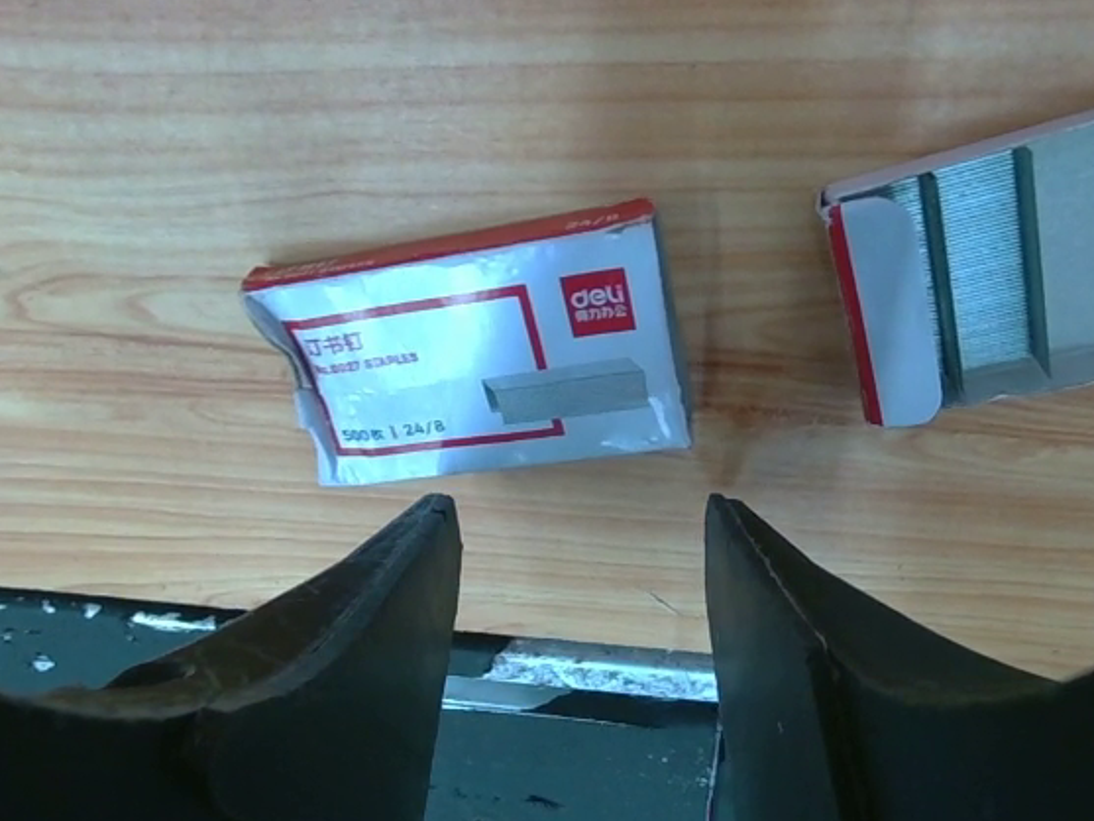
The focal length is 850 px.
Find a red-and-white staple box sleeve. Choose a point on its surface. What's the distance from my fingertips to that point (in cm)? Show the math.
Where the fingertips would meet: pixel (577, 518), depth ≈ 14.9 cm
Red-and-white staple box sleeve: pixel (474, 344), depth ≈ 13.3 cm
Forward = object depth − fingertip depth = 13.3 − 14.9 = -1.6 cm
Right of the fingertips ≈ -1.6 cm
Down from the fingertips ≈ -2.9 cm
Total distance = √(forward² + right² + down²) = √((-1.6)² + (-1.6)² + (-2.9)²) = 3.7 cm
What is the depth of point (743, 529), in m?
0.122
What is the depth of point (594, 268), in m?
0.124
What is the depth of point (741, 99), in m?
0.119
